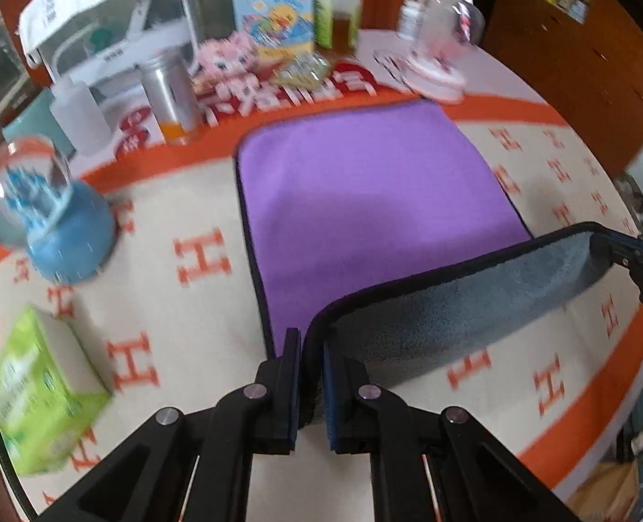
the spot at pixel (515, 134) camera distance (mm): 346
the spot at pixel (515, 134) / the spot at pixel (221, 54) distance (mm): 455
estimated depth of the spot at pixel (375, 411) (mm): 70
range to the spot at pixel (221, 54) (mm): 280
distance camera to the spot at pixel (358, 306) (mm): 120
depth of the spot at pixel (315, 480) (mm): 159
range to the spot at pixel (162, 351) (mm): 191
Distance (the spot at pixel (375, 411), the spot at pixel (162, 351)) (mm): 189
